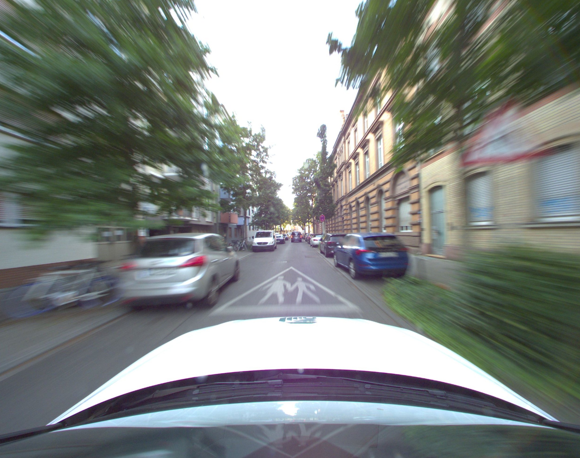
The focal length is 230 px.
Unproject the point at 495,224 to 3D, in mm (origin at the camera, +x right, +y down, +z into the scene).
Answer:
(6718, -133, 7260)

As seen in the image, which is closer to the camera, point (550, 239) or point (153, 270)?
point (153, 270)

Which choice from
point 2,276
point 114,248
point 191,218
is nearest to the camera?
point 2,276

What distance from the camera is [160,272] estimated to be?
14.5 ft

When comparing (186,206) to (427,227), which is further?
(427,227)

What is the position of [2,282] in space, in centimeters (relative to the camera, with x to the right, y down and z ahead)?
(-819, 150, 663)

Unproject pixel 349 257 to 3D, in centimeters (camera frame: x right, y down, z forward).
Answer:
(202, 97, 766)

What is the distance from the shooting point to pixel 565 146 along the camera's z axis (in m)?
5.49

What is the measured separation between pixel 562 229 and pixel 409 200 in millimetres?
7323

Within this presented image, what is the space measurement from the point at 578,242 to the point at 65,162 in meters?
12.3

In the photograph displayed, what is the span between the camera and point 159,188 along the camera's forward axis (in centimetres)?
696

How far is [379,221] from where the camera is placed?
58.5 ft

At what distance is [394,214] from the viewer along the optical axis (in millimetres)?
15222

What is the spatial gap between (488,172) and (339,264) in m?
6.09

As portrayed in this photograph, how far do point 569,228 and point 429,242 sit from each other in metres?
5.85

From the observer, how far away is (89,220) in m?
4.22

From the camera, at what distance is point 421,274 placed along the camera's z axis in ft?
18.1

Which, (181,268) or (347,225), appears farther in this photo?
(347,225)

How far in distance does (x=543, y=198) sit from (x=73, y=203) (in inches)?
441

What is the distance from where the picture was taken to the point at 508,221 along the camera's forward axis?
22.4 ft

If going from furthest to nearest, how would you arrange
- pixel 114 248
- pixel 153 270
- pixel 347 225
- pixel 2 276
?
pixel 347 225, pixel 114 248, pixel 2 276, pixel 153 270

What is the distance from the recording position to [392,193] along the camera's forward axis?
15279mm

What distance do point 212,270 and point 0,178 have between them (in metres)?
3.85
